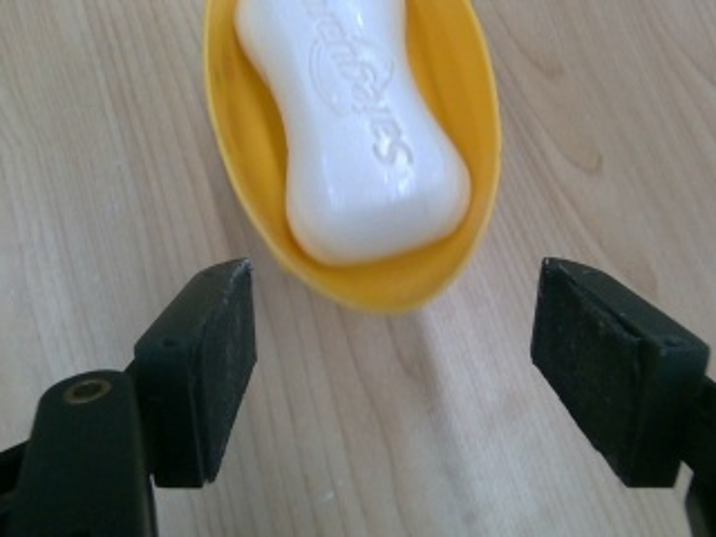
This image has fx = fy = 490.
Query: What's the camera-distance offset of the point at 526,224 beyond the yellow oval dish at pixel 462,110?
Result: 2.0 inches.
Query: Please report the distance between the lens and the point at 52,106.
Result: 7.4 inches.
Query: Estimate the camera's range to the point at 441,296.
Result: 6.9 inches.
